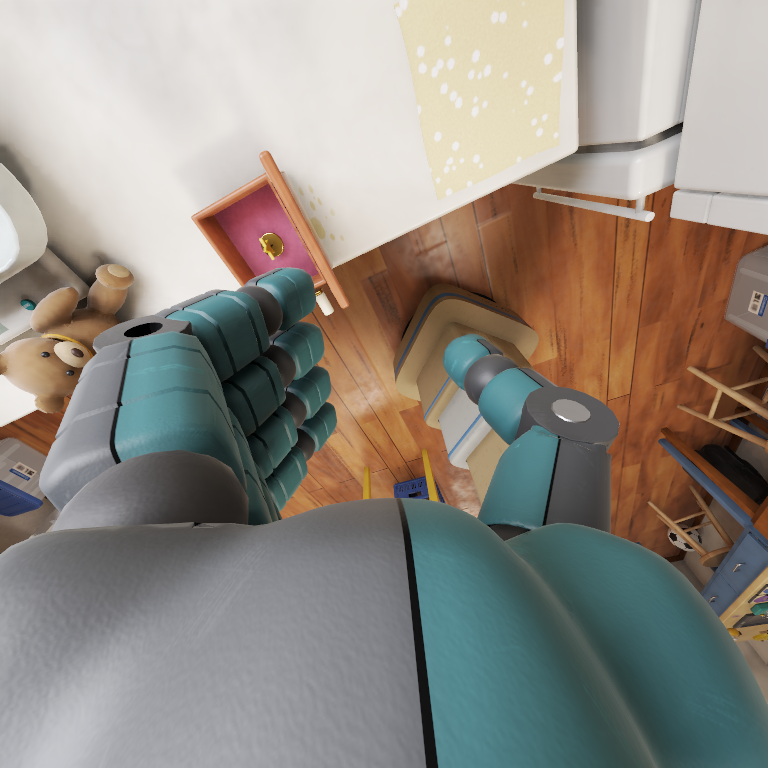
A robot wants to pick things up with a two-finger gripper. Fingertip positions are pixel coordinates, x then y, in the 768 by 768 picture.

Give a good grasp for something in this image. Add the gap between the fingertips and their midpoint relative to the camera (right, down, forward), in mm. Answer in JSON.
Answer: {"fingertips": [[97, 243], [142, 299]], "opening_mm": 76, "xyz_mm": [-352, -148, 392]}

